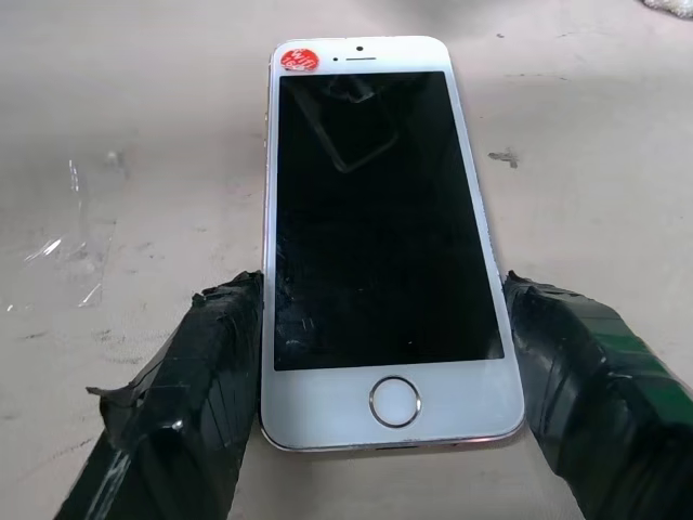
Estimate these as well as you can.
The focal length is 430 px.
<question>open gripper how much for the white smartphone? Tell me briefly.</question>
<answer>Measured across, the white smartphone comes to 6 cm.</answer>
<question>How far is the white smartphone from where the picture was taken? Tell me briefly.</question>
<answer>Measured from the camera, the white smartphone is 9 cm away.</answer>
